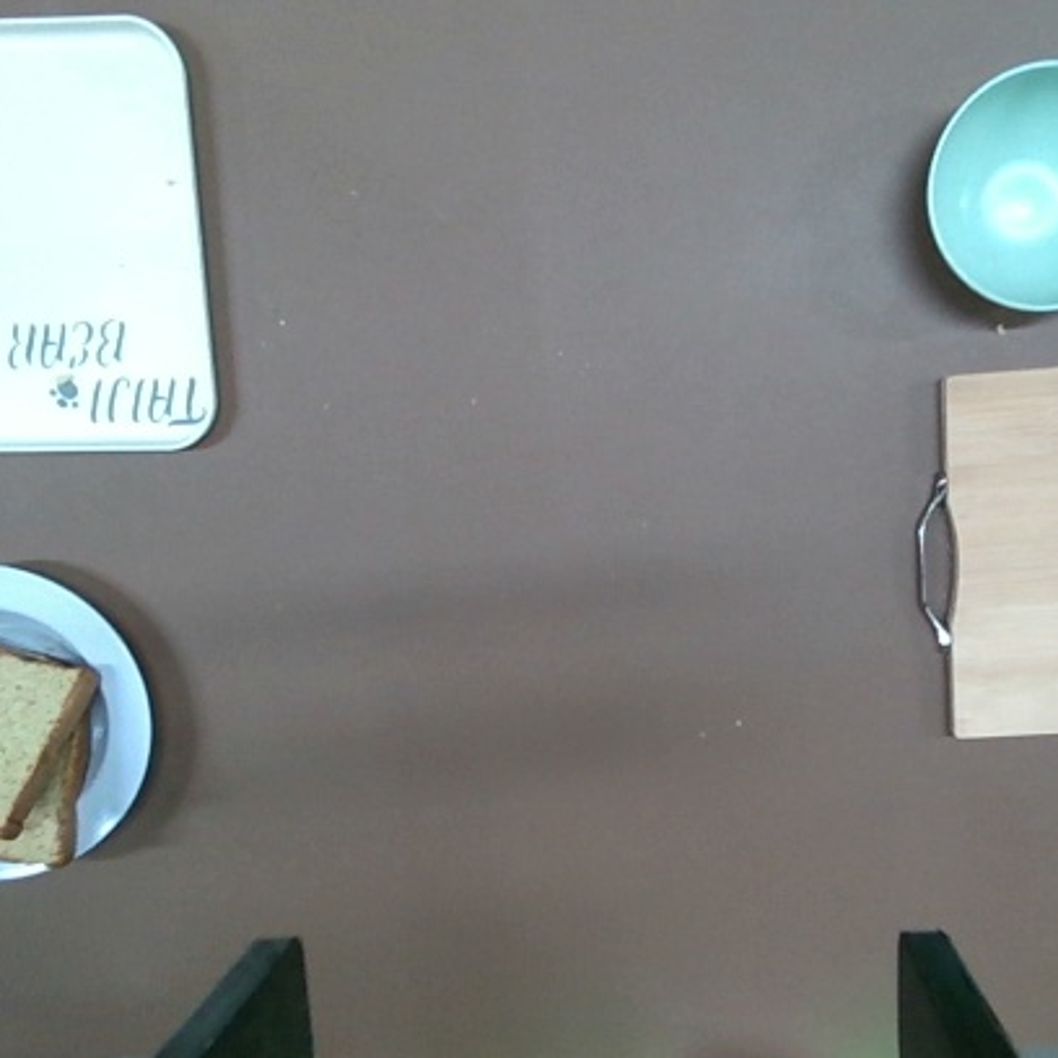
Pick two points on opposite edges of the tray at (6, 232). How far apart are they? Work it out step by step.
Physical size ~ 26.9 cm
Opposite edges: (27, 19), (27, 449)
Size in the image = 449 - 19 = 430 px
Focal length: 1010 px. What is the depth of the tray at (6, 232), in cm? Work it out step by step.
Depth = focal length * physical size / size in the image = 1010 * 26.9 / 430 = 63.2 cm
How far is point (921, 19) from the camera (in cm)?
59.1
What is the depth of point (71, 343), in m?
0.657
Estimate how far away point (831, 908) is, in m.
0.700
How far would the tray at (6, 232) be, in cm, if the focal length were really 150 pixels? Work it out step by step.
Depth = focal length * physical size / size in the image = 150 * 26.9 / 430 = 9.4 cm
